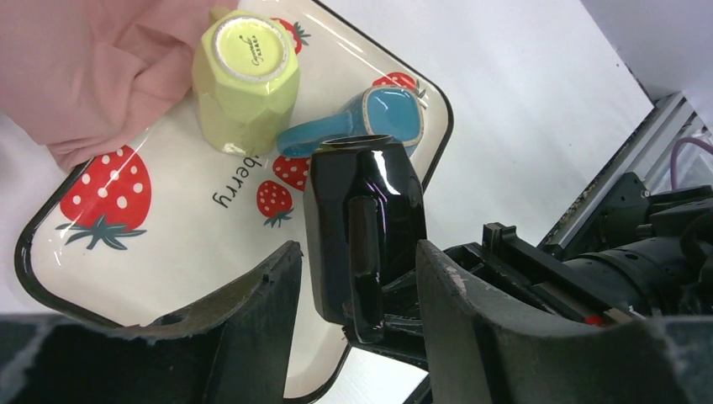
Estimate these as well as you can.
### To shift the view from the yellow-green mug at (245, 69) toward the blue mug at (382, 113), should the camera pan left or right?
Right

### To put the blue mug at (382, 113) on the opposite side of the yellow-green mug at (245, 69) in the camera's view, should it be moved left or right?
Left

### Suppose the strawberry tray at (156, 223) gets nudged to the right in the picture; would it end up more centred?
Yes

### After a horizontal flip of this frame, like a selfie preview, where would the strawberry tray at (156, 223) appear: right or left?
Right

